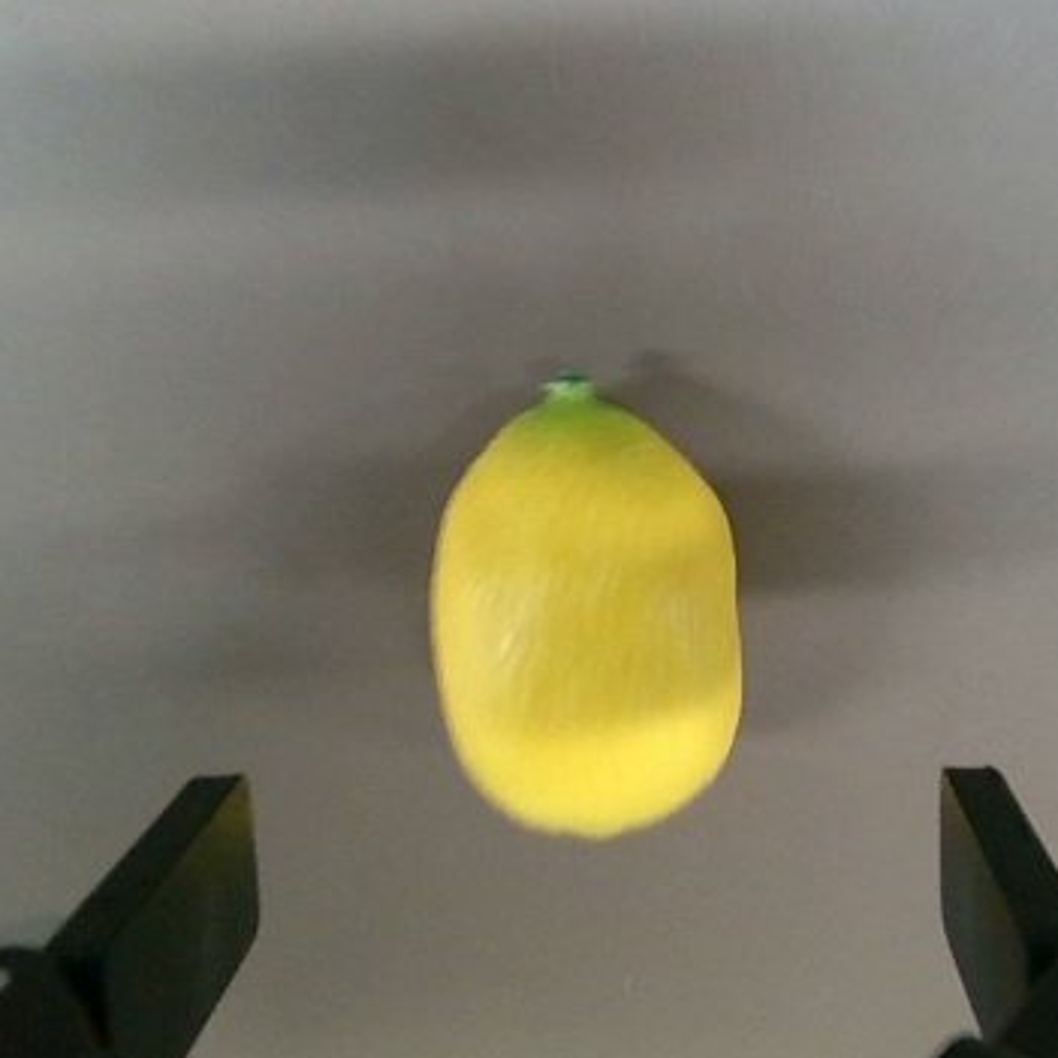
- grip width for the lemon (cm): 6.1
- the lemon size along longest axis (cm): 9.3
